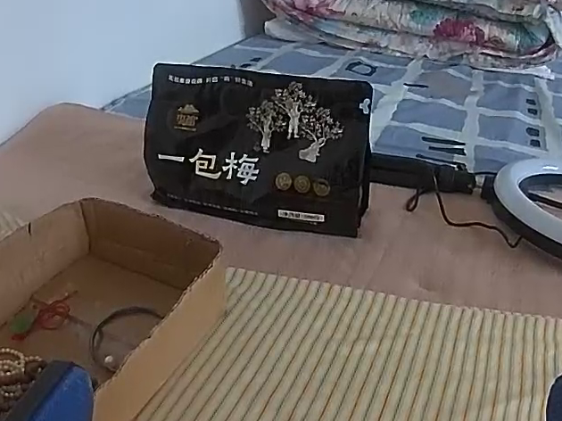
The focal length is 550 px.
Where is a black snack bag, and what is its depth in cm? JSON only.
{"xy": [233, 144], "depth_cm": 55.1}
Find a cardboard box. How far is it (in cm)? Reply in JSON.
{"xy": [99, 256], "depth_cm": 48.5}
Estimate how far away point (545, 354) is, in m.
0.403
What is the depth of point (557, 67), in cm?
127.9
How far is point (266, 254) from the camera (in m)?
0.518
